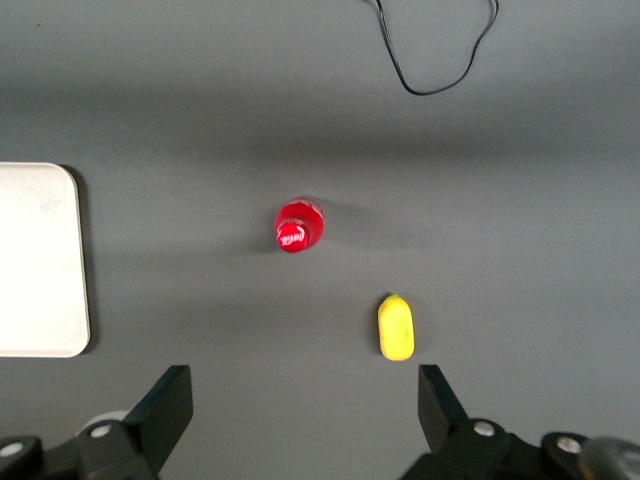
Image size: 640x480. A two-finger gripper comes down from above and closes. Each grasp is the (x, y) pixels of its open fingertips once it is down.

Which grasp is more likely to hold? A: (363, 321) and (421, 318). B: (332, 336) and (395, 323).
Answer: A

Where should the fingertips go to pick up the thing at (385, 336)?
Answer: [[369, 327], [416, 320]]

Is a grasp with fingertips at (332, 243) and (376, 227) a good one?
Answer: No

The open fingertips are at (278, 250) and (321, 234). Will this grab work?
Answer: Yes

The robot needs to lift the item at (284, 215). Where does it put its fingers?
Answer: [[262, 243], [329, 216]]

